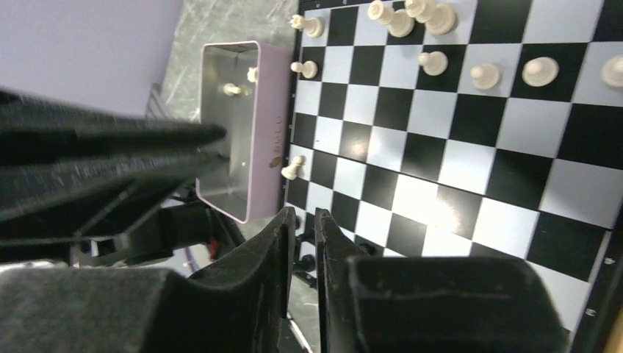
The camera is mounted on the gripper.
Please compare pixel (59, 225) and pixel (434, 27) and say which is nearer to the camera.
a) pixel (434, 27)
b) pixel (59, 225)
b) pixel (59, 225)

Depth estimate for pixel (231, 179), please.
a) 443 mm
b) 757 mm
c) 1295 mm
a) 443 mm

Okay, pixel (197, 129) versus pixel (136, 279): which one's closer to the camera?
a) pixel (136, 279)
b) pixel (197, 129)
a) pixel (136, 279)

Estimate, in the real 3D scene, the distance from pixel (231, 179) to pixel (37, 149).
a) 129 mm
b) 493 mm
c) 316 mm
d) 202 mm
c) 316 mm

Checking: how far is pixel (51, 186) from my camera right now?
a) 169 mm
b) 116 mm
b) 116 mm

Give me the range from the camera to pixel (37, 149).
a) 239 mm
b) 448 mm
c) 841 mm
d) 127 mm
d) 127 mm

